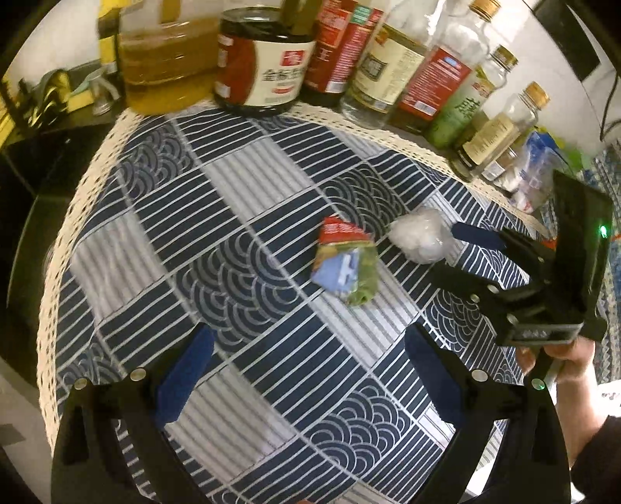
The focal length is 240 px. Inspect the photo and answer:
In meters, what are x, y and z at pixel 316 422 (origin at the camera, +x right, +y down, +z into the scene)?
(0.003, 0.120, 0.147)

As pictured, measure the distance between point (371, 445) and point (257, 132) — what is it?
0.31 metres

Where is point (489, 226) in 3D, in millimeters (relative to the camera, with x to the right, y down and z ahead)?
(262, -48, 282)

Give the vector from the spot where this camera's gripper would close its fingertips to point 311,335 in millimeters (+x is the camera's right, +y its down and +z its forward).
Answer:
(0, 21, 38)

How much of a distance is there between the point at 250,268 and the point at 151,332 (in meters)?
0.09

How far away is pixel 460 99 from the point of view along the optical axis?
8.78 inches

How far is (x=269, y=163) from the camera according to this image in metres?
0.21

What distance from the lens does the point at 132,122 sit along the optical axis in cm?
17.8

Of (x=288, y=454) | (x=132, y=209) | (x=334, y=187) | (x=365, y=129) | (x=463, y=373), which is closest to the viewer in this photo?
(x=463, y=373)

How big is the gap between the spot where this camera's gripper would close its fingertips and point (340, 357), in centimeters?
5.9

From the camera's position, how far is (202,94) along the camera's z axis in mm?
208

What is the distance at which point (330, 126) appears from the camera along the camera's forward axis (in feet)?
0.82

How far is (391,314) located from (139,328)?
7.83 inches

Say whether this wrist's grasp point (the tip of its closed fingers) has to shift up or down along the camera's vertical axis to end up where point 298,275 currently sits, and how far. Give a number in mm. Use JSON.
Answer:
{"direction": "up", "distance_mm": 22}

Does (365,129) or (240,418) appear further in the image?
(365,129)

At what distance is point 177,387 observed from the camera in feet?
0.23

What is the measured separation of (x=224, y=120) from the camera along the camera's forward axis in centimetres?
21.1

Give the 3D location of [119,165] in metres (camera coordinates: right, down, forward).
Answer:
(-0.185, -0.090, 0.161)

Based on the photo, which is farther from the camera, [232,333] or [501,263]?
[501,263]

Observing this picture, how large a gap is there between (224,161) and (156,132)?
0.09 m

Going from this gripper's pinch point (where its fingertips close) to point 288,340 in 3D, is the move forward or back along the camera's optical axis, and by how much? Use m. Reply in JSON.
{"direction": "forward", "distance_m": 0.033}

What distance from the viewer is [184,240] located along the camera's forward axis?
6.47 inches

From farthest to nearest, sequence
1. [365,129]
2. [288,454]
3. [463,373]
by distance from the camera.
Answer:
[365,129]
[288,454]
[463,373]

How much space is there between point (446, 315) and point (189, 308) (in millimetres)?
229

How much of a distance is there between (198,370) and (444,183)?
1.099 feet

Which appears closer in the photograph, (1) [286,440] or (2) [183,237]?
(1) [286,440]

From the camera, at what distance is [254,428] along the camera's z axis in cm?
13.4
